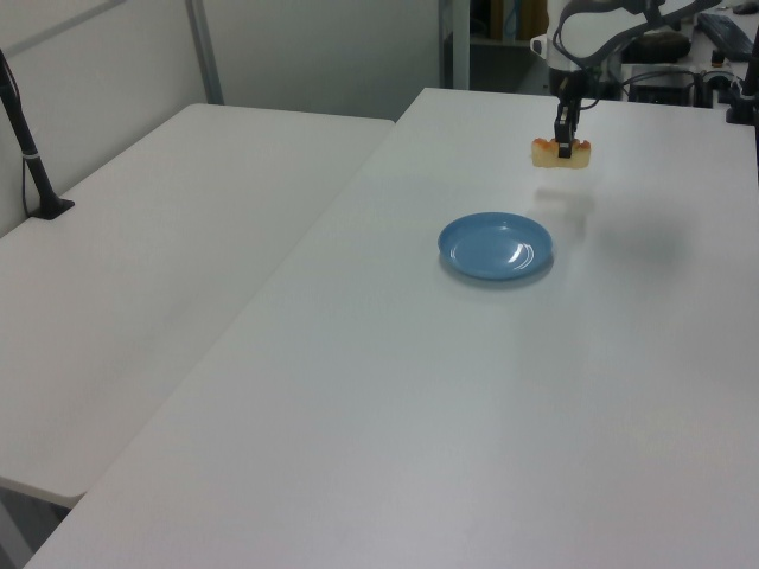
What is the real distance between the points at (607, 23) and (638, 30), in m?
0.046
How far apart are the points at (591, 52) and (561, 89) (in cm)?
18.1
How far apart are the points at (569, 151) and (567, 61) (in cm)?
18.9
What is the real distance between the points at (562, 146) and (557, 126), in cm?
7.4
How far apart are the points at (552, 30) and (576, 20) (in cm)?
14.5
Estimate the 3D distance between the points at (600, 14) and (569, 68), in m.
0.180
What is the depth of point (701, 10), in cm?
98.3
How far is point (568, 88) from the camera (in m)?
1.265
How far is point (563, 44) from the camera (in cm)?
111.2
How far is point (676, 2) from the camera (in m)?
0.986
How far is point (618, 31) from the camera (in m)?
1.053
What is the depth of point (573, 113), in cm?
130.9
